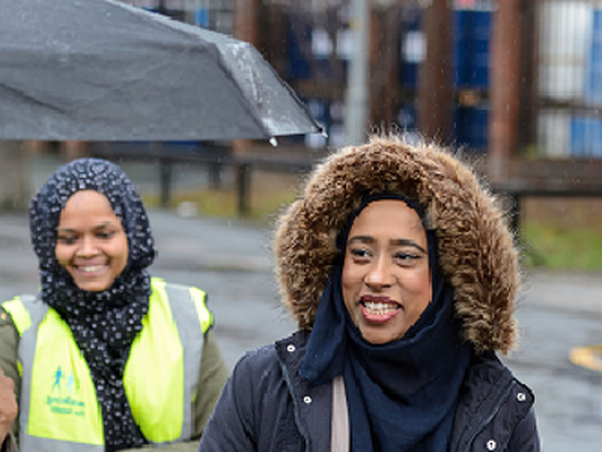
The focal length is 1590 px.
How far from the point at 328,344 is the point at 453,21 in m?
21.2

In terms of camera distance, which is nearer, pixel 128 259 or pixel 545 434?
pixel 128 259

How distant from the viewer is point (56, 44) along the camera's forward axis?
2.77m

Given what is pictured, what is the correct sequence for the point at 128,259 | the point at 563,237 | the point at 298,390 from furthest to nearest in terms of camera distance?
the point at 563,237
the point at 128,259
the point at 298,390

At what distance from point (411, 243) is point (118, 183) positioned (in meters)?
1.59

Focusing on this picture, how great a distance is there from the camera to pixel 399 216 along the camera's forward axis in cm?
330

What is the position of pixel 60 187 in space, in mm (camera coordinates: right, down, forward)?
(-703, -112, 4649)

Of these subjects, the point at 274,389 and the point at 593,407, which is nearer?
the point at 274,389

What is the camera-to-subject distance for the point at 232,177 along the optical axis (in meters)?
27.2

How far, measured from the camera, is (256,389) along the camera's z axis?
330 cm

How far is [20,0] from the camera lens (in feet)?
9.50

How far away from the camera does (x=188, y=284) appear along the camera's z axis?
15.1m

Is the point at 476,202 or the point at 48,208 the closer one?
the point at 476,202

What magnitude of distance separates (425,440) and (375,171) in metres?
0.56

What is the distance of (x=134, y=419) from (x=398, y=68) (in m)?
21.5

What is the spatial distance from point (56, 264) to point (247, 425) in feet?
4.79

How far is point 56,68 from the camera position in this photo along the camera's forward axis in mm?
2729

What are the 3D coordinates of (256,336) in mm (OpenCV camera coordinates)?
(-332, 828, 11870)

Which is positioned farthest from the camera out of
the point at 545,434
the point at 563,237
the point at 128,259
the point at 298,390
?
the point at 563,237

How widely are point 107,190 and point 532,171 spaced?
607 inches

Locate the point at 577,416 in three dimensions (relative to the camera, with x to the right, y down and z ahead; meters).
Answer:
(1.60, 1.10, 9.15)

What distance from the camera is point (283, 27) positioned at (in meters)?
28.3

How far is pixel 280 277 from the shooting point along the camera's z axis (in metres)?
3.51
